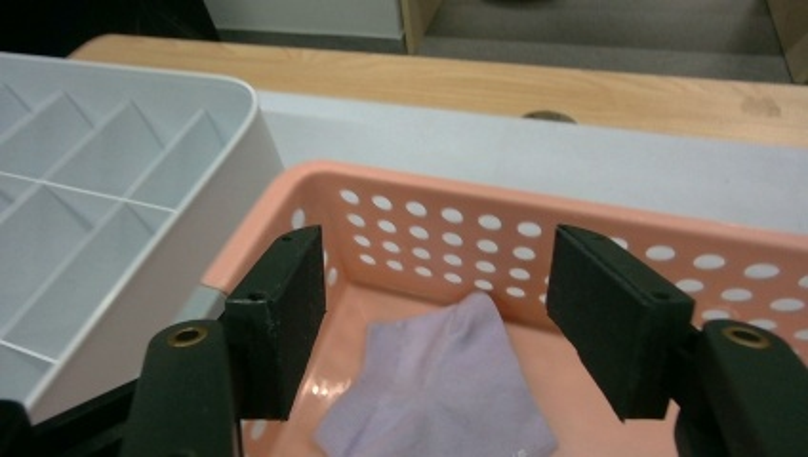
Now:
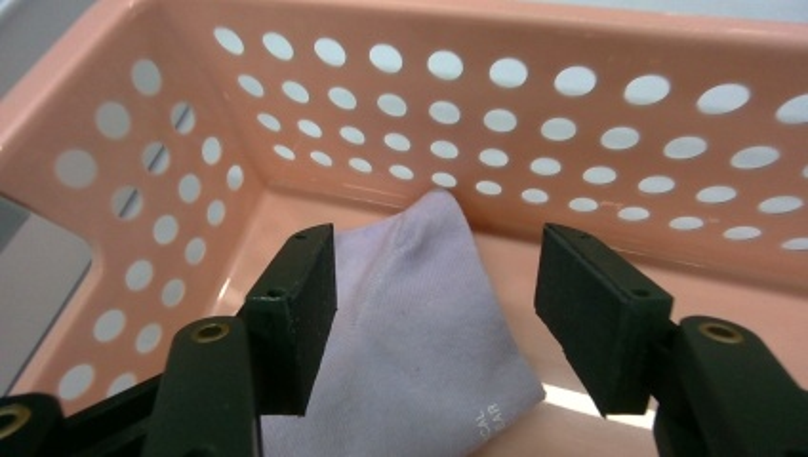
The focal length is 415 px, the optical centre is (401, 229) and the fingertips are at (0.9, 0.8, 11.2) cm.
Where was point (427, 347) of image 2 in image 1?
[474, 406]
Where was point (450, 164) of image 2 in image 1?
[488, 275]
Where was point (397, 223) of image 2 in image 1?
[450, 315]
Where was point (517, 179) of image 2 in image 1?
[536, 287]
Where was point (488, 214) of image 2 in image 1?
[515, 310]
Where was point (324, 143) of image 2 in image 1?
[399, 256]
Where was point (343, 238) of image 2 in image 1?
[408, 323]
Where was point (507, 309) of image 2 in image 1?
[530, 380]
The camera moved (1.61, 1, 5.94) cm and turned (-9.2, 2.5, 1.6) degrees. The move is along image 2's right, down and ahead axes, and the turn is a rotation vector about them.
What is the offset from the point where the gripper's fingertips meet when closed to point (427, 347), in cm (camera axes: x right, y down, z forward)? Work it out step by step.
Match in image 1: (474, 406)
Lens distortion: small
Corrected for the turn = (474, 406) rotated by (9.2, -2.5, -1.6) degrees = (456, 329)
Shift in x = 456 - 427 = 29 px
Pixels from centre = 456 - 401 = 55 px
Depth = (focal length * move right - pixels from centre * move ahead) / shift = (415 * 1.61 - 55 * 5.94) / 29 = (668.15 - 326.7) / 29 = 341.45 / 29 = 11.8 cm
Right of the camera = (x - centre x) * depth / focal length = (427 - 401) * 11.8 / 415 = 0.7 cm
Down from the camera = (y - centre y) * depth / focal length = (347 - 229) * 11.8 / 415 = 3.4 cm
From the fingertips = (right, down, depth) - fingertips = (0.7, 3.4, 11.8) - (0.9, 0.8, 11.2) = (-0.2, 2.6, 0.6) cm
Is that point where the fingertips would close? no
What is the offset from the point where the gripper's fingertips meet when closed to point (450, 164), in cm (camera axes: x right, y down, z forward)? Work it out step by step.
Match in image 1: (488, 275)
Lens distortion: small
Corrected for the turn = (488, 275) rotated by (9.2, -2.5, -1.6) degrees = (469, 206)
Shift in y = 206 - 164 = 42 px
Pixels from centre = 206 - 229 = -23 px
Depth = (focal length * move down - pixels from centre * move ahead) / shift = (415 * 1 - (-23) * 5.94) / 42 = (415 - (-136.62)) / 42 = 551.62 / 42 = 13.1 cm
Right of the camera = (x - centre x) * depth / focal length = (450 - 401) * 13.1 / 415 = 1.5 cm
Down from the camera = (y - centre y) * depth / focal length = (164 - 229) * 13.1 / 415 = -2.1 cm
From the fingertips = (right, down, depth) - fingertips = (1.5, -2.1, 13.1) - (0.9, 0.8, 11.2) = (0.6, -2.9, 1.9) cm
Is that point where the fingertips would close? no
